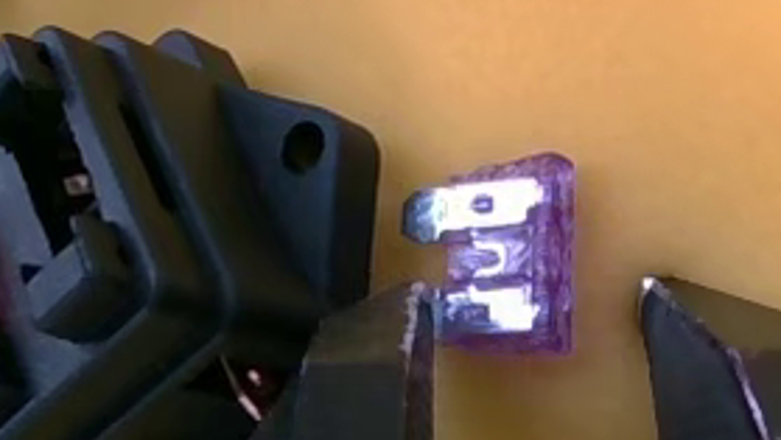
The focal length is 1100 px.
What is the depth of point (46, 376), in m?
0.100
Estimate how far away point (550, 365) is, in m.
0.107
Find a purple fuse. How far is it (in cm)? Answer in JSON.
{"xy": [508, 250], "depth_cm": 10.5}
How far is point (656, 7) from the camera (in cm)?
11.2
